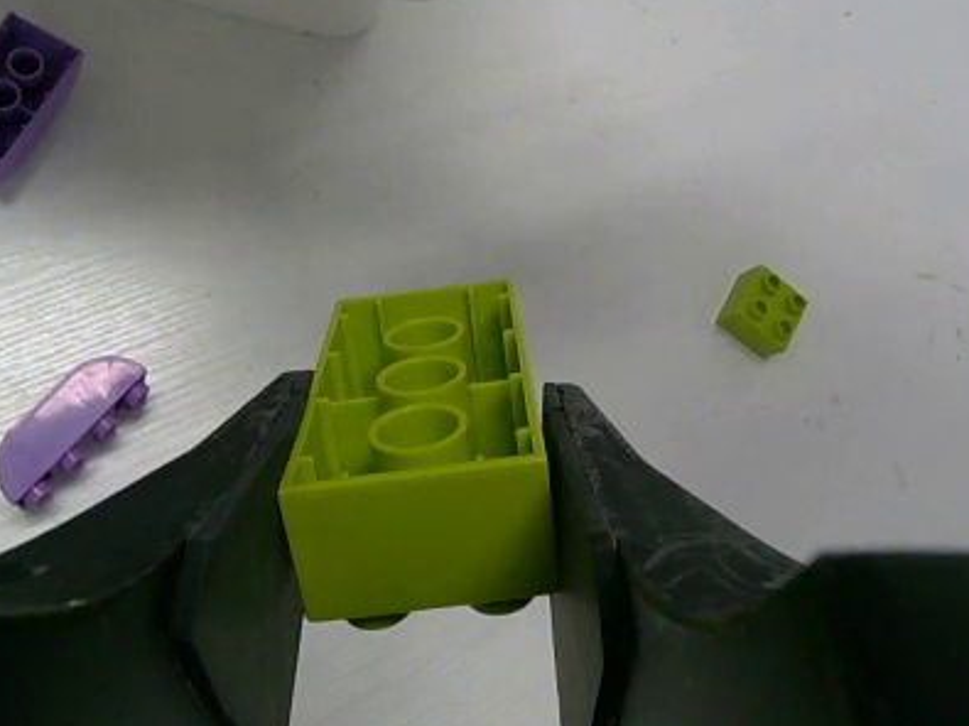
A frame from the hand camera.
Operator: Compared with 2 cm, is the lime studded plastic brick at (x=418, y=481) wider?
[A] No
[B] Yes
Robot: [B]
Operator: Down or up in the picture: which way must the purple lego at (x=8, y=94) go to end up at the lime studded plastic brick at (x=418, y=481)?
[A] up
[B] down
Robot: [B]
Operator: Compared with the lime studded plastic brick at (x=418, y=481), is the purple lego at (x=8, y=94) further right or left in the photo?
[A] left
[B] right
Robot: [A]
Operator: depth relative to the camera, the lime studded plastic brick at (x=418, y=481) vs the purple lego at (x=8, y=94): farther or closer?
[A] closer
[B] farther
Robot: [A]
